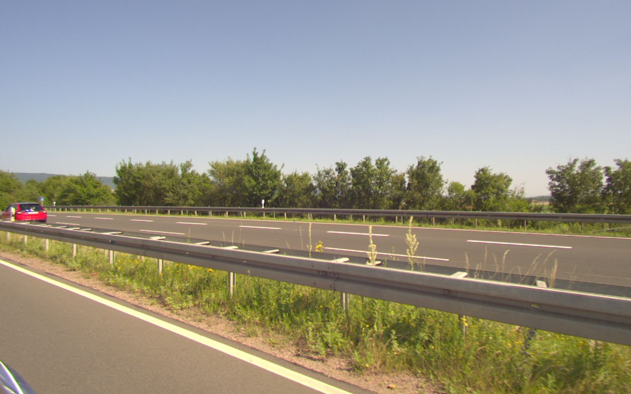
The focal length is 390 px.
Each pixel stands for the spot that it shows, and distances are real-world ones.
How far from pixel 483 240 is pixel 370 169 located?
41.7ft

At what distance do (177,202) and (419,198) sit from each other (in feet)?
85.4

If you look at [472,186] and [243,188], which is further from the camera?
[243,188]

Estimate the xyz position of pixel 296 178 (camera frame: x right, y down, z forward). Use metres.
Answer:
(-1.57, -1.49, 31.82)

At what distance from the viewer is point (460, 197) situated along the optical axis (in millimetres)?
23006

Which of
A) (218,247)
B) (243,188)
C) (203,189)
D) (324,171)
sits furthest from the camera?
(203,189)

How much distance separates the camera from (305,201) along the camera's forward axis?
31.1 meters

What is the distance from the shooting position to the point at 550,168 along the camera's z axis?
21.7m

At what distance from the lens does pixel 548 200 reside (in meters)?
22.5

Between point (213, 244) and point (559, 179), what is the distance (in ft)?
61.9

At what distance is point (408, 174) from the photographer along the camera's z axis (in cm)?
2490

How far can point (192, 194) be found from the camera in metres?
42.5

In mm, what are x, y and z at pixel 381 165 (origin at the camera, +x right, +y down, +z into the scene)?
(4484, -2095, 26325)

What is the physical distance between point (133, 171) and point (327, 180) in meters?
27.1

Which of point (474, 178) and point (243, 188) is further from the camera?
point (243, 188)

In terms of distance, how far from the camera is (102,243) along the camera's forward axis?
7.56 meters

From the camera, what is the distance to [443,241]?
43.9 ft

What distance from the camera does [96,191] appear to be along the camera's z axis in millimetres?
59366

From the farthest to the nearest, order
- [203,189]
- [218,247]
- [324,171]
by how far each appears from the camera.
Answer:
[203,189] → [324,171] → [218,247]

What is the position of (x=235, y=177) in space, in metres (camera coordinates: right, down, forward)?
(-7.09, -1.69, 34.50)

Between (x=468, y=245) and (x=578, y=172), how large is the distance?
1379cm

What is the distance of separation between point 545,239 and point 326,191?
52.3ft
